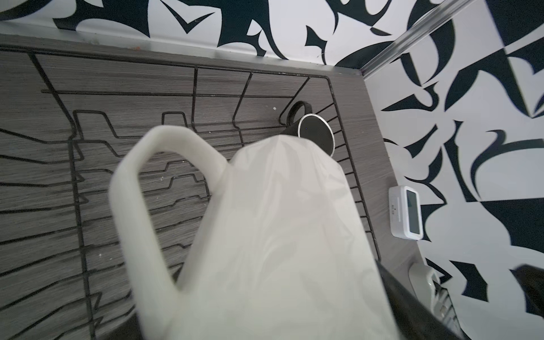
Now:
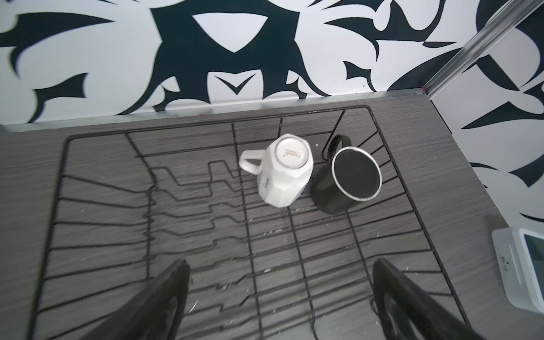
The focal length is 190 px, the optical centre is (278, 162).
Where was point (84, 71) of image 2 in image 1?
out of view
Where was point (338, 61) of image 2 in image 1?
[302, 24]
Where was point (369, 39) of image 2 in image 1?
[332, 10]
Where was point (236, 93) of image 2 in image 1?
[186, 31]
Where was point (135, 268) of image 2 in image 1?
[59, 237]
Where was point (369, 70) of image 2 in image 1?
[325, 42]
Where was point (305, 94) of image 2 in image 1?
[264, 52]
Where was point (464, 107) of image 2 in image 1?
[386, 93]
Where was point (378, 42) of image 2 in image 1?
[339, 15]
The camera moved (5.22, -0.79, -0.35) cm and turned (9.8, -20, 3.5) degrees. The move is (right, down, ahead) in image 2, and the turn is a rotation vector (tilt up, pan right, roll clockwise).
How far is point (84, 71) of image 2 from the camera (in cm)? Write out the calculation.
In image 1: out of view, so can't triangulate
Depth by eye ≈ 32.2 cm
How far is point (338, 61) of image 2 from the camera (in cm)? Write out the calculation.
In image 1: (302, 24)
Lens distortion: small, but non-square pixels can throw off triangulation
Depth by eye ≈ 43.9 cm
